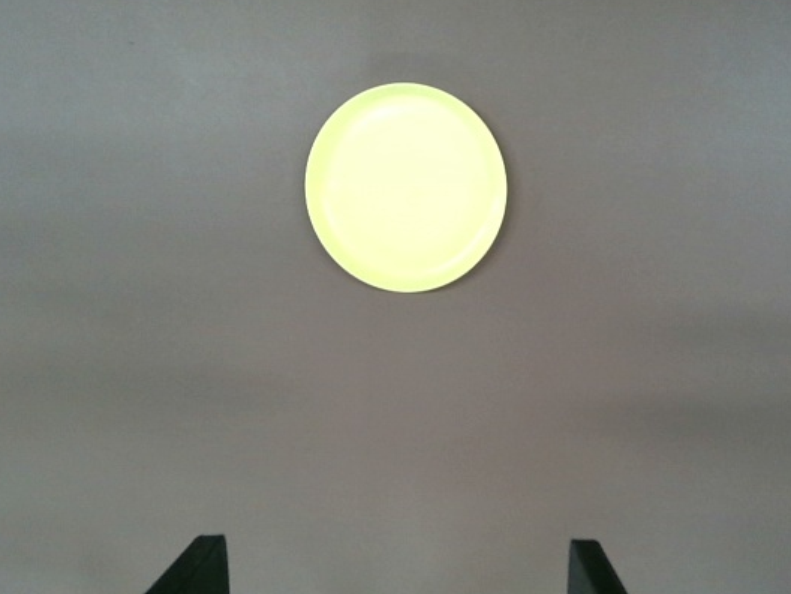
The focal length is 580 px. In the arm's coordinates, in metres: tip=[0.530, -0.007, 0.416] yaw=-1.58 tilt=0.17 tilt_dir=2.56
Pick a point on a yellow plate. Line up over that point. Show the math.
Yellow plate: at (403, 168)
Going straight down, the gripper lands at: (467, 293)
Error right in the image ~ -0.058 m
Error up in the image ~ 0.117 m
Image right, in the arm's axes = (cos(yaw), sin(yaw)) = (cos(-1.58), sin(-1.58)) = (-0.009, -1.000)
Image up, in the arm's axes = (-sin(yaw), cos(yaw)) = (1.000, -0.009)
Move = error right * image right + error up * image up = -0.058 * (-0.009, -1.000) + 0.117 * (1.000, -0.009) = (0.118, 0.057) m
Goal = tip + move = (0.530, -0.007) + (0.118, 0.057) = (0.648, 0.050) m
Distance to move = sqrt(0.118**2 + 0.057**2) = 0.131 m
Lined up already (within 0.02 m)? 0.131 >= 0.02, so no
